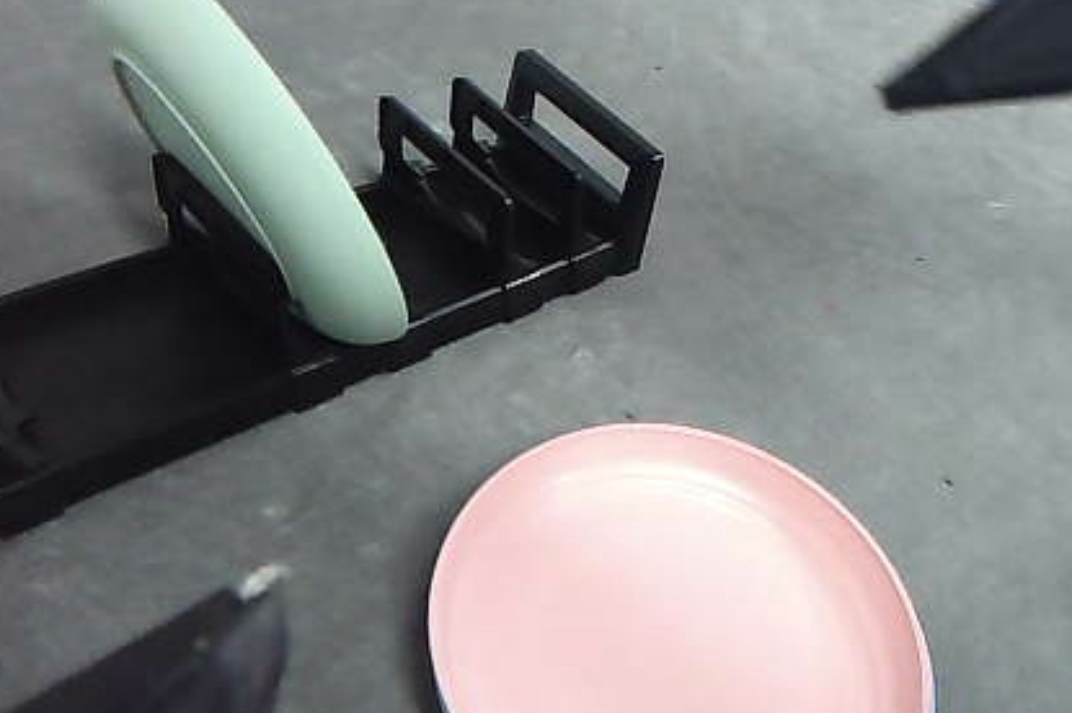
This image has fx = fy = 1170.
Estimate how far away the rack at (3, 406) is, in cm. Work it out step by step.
Physical span ≈ 12.7 cm
Opposite edges: (166, 156), (277, 415)
Span in the image = sqrt((277 - 166)^2 + (415 - 156)^2) = 282 px
Depth = focal length * physical span / span in the image = 1170 * 12.7 / 282 = 52.7 cm
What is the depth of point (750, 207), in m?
0.747
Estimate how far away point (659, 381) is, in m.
0.610
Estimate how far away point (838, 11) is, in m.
0.993
